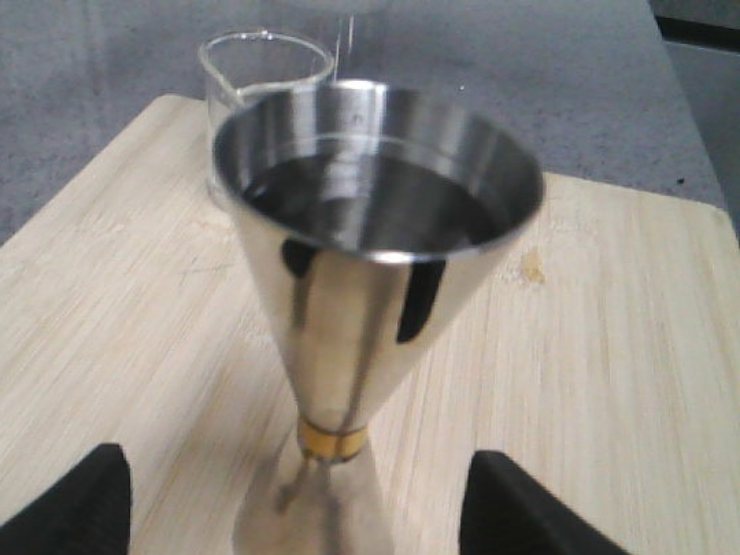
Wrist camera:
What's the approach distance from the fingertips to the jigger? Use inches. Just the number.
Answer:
0.7
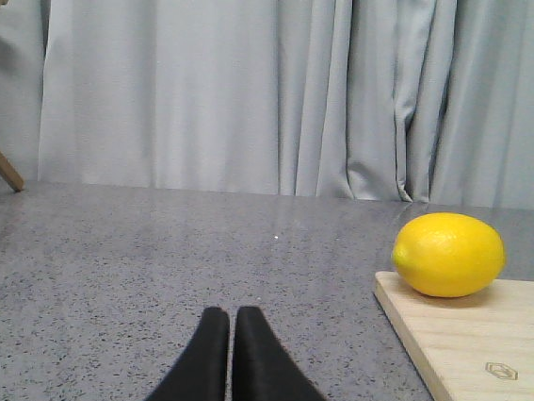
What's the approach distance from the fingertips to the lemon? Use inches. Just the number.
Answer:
7.9
